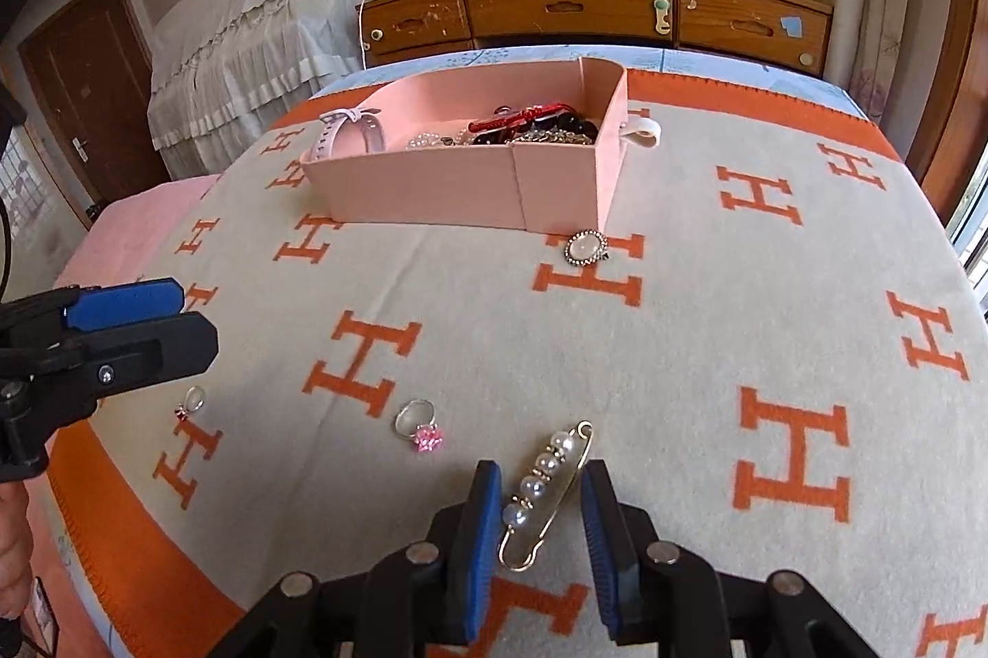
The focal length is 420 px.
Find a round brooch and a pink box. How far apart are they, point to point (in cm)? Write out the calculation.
Round brooch: pixel (588, 248), depth ≈ 18.1 cm
Pink box: pixel (429, 190), depth ≈ 19.2 cm
Offset across the image ≈ 8.4 cm
Depth offset = 19.2 − 18.1 = 1.1 cm
Total distance = √(offset across the image² + depth offset²) = √(8.4² + 1.1²) = 8.5 cm
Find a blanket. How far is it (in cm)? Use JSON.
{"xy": [710, 317], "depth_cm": 15.9}
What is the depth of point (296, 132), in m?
0.35
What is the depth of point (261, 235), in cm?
24.1
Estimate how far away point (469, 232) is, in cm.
20.3
